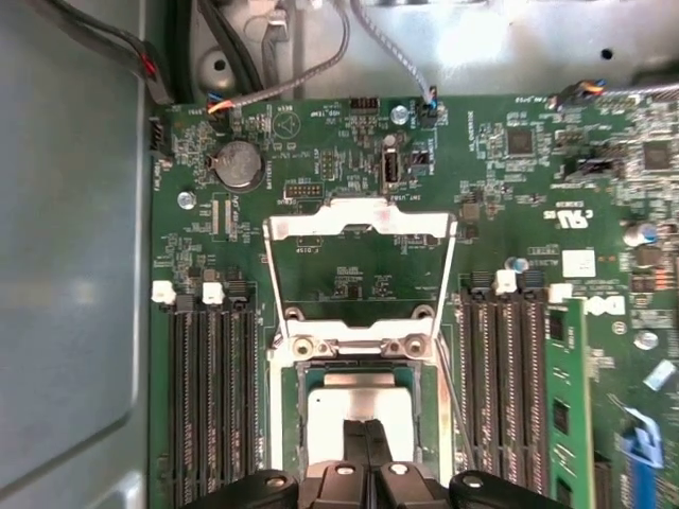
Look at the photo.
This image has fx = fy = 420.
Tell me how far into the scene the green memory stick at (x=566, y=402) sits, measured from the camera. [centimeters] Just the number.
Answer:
15.5
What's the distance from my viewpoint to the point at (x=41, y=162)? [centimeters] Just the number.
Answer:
12.5
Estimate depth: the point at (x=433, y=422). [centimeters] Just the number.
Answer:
17.4
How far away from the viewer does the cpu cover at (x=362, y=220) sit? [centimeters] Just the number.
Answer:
13.2
